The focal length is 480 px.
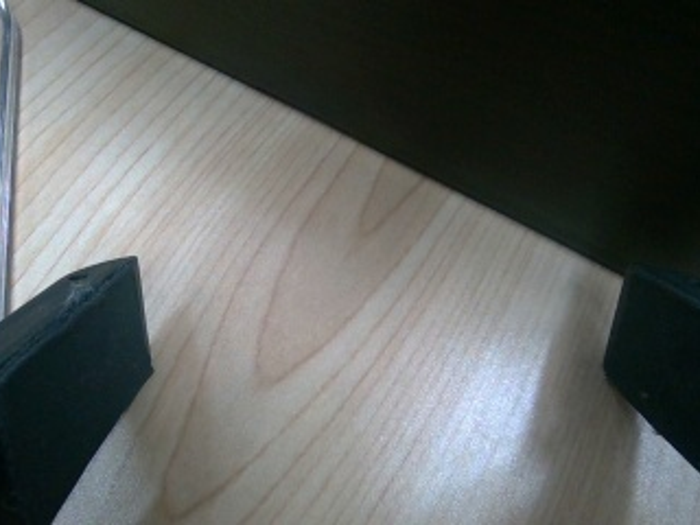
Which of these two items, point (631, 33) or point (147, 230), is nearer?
point (631, 33)

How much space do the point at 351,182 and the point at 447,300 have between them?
36 mm

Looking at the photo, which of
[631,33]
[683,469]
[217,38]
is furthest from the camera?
[217,38]

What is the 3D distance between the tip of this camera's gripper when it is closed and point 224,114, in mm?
59

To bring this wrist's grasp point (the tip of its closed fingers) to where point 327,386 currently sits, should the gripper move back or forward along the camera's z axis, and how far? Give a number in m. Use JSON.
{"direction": "back", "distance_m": 0.021}

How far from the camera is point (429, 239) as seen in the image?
10.8 cm

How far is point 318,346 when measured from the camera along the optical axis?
0.315 feet

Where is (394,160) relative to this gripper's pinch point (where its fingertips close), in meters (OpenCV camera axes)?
(0.005, -0.032, 0.002)

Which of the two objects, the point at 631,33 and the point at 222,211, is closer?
the point at 631,33

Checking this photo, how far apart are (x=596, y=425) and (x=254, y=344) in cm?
6.8

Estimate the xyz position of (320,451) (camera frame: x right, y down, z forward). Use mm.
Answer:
(-6, 35, 88)

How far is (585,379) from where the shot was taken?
9.6 cm

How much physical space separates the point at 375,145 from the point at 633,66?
0.058m

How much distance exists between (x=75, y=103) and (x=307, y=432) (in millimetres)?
102

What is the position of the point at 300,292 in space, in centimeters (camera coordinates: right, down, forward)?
(-1.1, 0.6, 10.1)

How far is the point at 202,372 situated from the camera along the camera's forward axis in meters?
0.093

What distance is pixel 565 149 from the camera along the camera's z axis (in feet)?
0.281

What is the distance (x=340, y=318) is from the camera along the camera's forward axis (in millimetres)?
99

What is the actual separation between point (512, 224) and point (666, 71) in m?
0.047

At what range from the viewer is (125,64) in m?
0.127

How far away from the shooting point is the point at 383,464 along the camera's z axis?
0.087 metres

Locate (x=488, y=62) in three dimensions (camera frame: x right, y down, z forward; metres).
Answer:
(0.023, -0.033, 0.080)

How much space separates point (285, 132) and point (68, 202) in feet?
0.177

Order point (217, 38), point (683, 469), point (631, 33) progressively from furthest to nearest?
point (217, 38)
point (683, 469)
point (631, 33)

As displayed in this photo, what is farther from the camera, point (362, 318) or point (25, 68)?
point (25, 68)

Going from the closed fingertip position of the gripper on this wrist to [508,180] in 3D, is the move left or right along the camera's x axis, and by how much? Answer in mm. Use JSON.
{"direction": "right", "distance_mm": 27}

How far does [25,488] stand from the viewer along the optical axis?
0.182 feet
